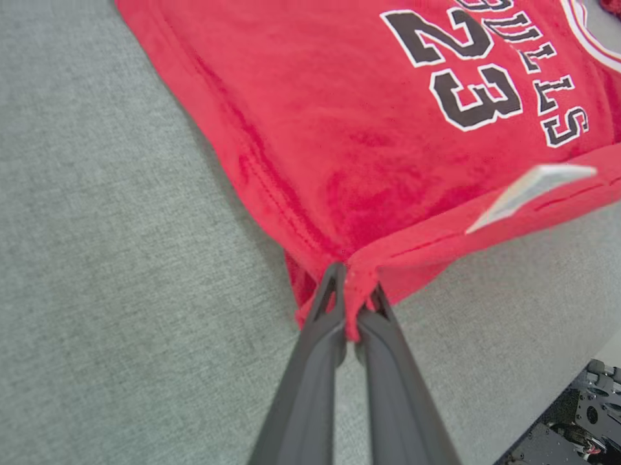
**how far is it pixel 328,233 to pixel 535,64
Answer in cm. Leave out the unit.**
23.6

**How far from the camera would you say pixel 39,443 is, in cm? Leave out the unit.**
10.3

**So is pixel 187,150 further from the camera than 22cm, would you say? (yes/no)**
no

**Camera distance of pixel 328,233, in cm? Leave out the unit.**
14.2

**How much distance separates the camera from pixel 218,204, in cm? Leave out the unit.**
14.0

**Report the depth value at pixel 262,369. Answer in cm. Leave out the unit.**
12.6

